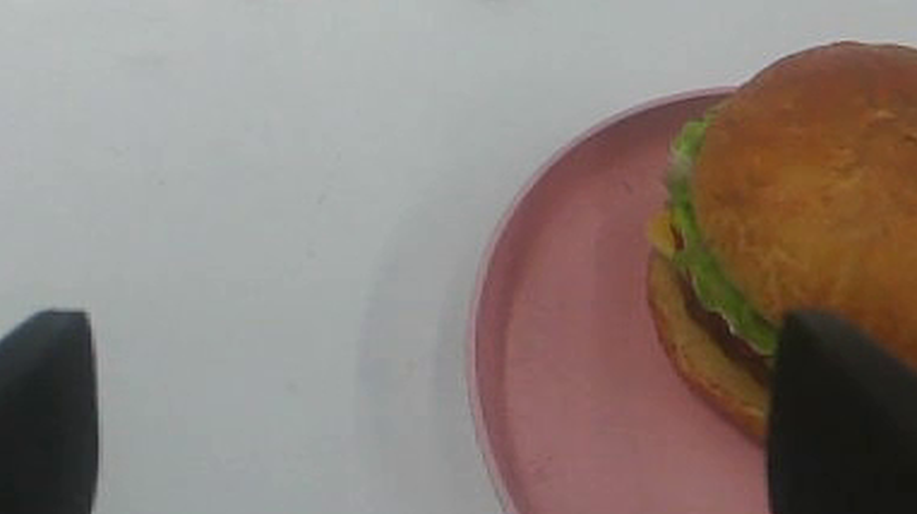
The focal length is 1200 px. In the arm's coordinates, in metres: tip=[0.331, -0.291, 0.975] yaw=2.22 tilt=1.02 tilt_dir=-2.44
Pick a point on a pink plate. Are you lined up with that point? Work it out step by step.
Pink plate: at (582, 443)
Going straight down, the gripper lands: below the picture
Error right in the picture ≈ 0.030 m
Error up in the picture ≈ 0.084 m
Picture right, in the arm's axes = (cos(yaw), sin(yaw)) = (cos(2.22), sin(2.22)) = (-0.605, 0.797)
Picture up, in the arm's axes = (-sin(yaw), cos(yaw)) = (-0.797, -0.605)
Move = error right · picture right + error up · picture up = 0.030 · (-0.605, 0.797) + 0.084 · (-0.797, -0.605) = (-0.085, -0.027) m
Target = tip + move = (0.331, -0.291) + (-0.085, -0.027) = (0.246, -0.318) m
Distance to move = √((-0.085)² + (-0.027)²) = 0.089 m
Lined up (within 0.02 m)? 0.089 ≥ 0.02, so no
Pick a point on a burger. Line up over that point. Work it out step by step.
Burger: at (870, 212)
Going straight down, the gripper lands: below the picture
Error right in the picture ≈ 0.099 m
Error up in the picture ≈ 0.103 m
Picture right, in the arm's axes = (cos(yaw), sin(yaw)) = (cos(2.22), sin(2.22)) = (-0.605, 0.797)
Picture up, in the arm's axes = (-sin(yaw), cos(yaw)) = (-0.797, -0.605)
Move = error right · picture right + error up · picture up = 0.099 · (-0.605, 0.797) + 0.103 · (-0.797, -0.605) = (-0.142, 0.017) m
Target = tip + move = (0.331, -0.291) + (-0.142, 0.017) = (0.189, -0.274) m
Distance to move = √((-0.142)² + 0.017²) = 0.143 m
Lined up already (within 0.02 m)? 0.143 ≥ 0.02, so no
